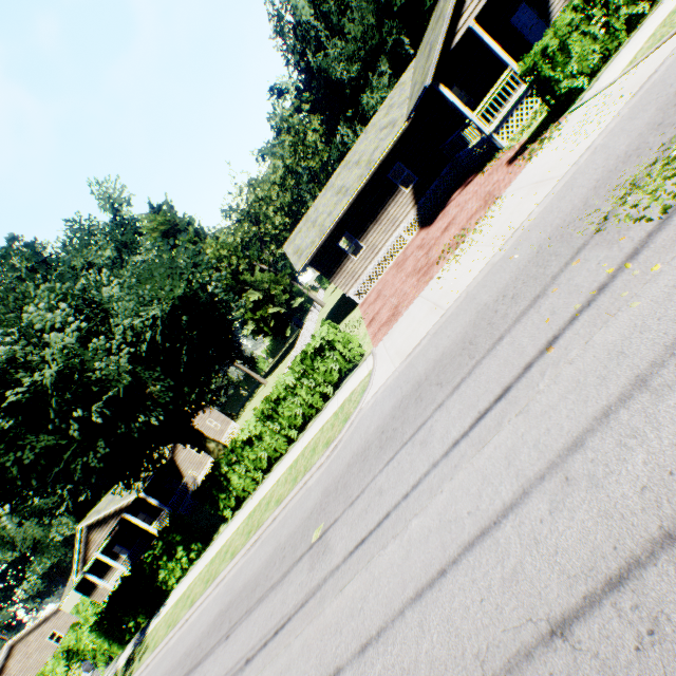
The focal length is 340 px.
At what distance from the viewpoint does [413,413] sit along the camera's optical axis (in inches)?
285

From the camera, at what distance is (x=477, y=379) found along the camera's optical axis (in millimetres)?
6035

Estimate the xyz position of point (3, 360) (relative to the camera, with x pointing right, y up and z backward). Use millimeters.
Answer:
(-8747, -594, -8844)

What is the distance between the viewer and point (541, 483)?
3.81 m

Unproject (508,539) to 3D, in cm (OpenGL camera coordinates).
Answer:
(188, -222, -373)

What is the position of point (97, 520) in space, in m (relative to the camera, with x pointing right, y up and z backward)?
(-19.41, -14.71, -27.30)

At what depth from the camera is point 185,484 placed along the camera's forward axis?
3008 cm

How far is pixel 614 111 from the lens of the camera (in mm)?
8094

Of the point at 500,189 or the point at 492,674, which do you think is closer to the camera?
the point at 492,674

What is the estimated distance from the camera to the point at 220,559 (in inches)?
488

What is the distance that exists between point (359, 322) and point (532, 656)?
1600 cm

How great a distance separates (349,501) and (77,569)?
3448cm

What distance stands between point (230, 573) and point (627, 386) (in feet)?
39.4

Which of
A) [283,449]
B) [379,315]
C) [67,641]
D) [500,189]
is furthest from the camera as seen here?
[67,641]

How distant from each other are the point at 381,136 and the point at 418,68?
3754mm

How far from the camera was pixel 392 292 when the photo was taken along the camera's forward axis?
53.9 feet

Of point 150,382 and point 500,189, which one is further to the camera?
point 500,189

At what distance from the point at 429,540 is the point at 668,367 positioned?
11.5 feet

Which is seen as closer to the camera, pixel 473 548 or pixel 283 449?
pixel 473 548

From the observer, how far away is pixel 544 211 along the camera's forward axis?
7957 mm

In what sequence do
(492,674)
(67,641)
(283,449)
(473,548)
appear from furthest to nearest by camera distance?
(67,641)
(283,449)
(473,548)
(492,674)

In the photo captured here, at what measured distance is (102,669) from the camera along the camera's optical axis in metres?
17.2

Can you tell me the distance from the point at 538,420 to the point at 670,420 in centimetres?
138
